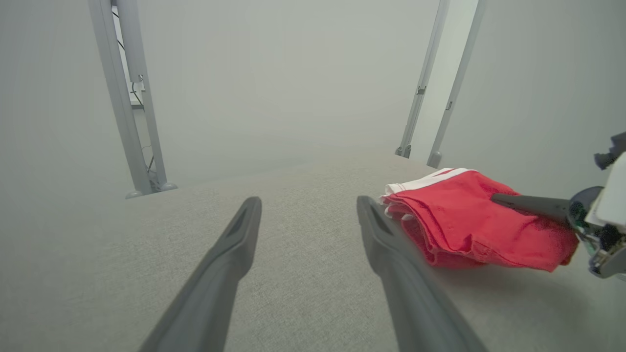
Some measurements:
The vector from the surface at (530, 73) to the surface at (188, 167) has a length of 41 inches.
Checking the garment located at (469, 220) against the surface at (530, 73), the farther from the camera turns out to be the surface at (530, 73).
From the lens, the surface at (214, 46) is about 21 inches away.
Looking through the camera, the surface at (127, 265) is about 9 inches away.
Comparing the surface at (308, 155) with the surface at (145, 146), the nearer to the camera is the surface at (145, 146).
Between the surface at (557, 280) and the garment located at (469, 220), the distance is 6 inches.
The vector from the surface at (127, 265) to the surface at (308, 155) has a length of 26 inches.
Measured from the camera, the surface at (188, 167) is 25 inches away.
